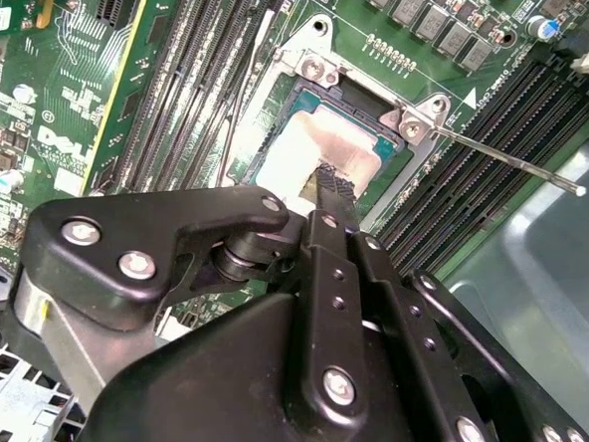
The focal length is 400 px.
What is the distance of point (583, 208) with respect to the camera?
0.158 metres

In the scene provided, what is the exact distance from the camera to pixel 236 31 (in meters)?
0.145

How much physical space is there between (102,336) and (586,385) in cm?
14.2

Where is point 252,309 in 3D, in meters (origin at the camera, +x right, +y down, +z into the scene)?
(-0.008, 0.018, 0.079)

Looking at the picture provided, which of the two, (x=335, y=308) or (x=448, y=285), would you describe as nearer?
(x=335, y=308)

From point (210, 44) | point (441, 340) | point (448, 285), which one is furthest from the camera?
point (448, 285)

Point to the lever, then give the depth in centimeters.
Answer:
(505,155), 11.7 centimeters

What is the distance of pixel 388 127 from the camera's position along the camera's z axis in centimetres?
16.1

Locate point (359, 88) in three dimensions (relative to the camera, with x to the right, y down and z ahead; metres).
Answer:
(0.026, -0.052, 0.155)

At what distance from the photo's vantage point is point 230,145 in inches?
6.63

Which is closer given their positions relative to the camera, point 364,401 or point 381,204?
point 364,401

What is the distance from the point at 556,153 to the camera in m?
0.165

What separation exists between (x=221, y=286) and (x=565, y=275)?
0.132m

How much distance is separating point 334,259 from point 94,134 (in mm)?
130

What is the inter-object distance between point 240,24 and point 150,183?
0.079 metres

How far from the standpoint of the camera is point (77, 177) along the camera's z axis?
0.183 m

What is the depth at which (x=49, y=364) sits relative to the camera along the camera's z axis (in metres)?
0.077

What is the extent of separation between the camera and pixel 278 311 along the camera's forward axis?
0.267 feet
